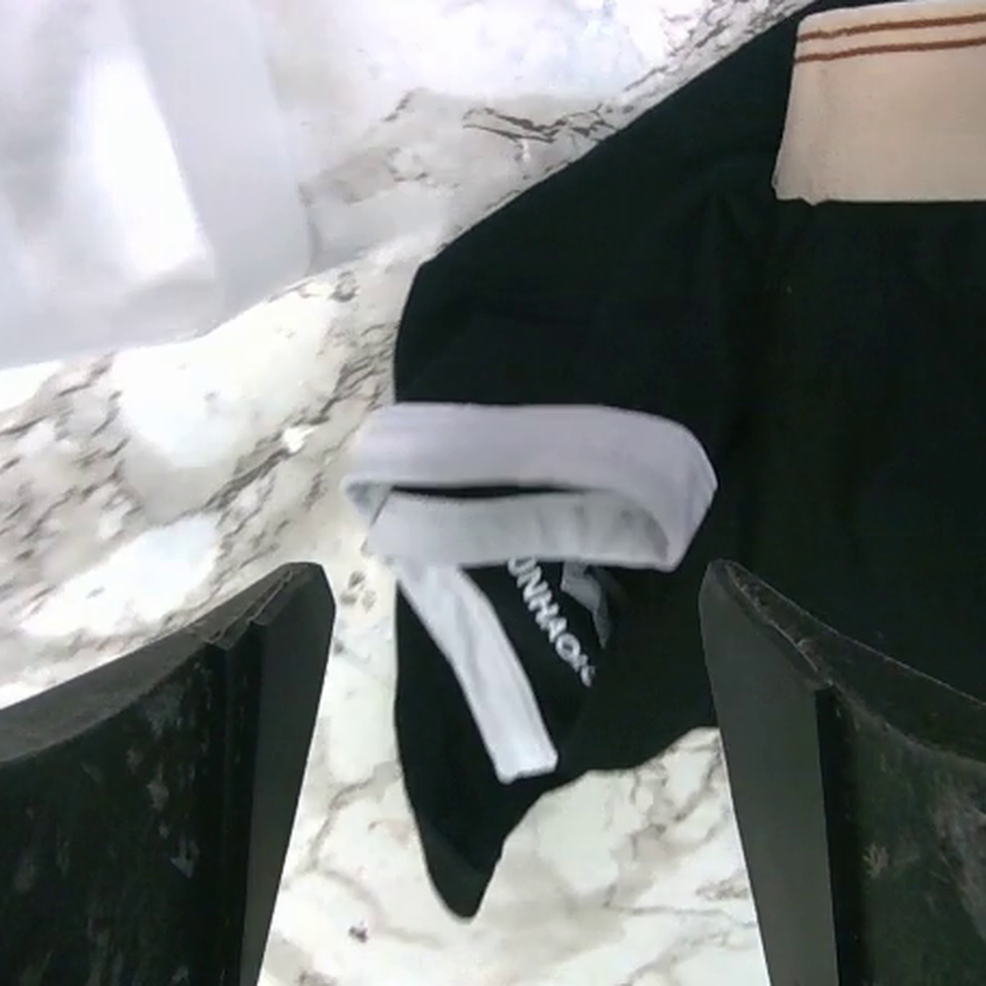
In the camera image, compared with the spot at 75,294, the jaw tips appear lower.
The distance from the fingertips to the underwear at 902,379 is 9.3 centimetres.
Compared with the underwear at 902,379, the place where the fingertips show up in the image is lower.
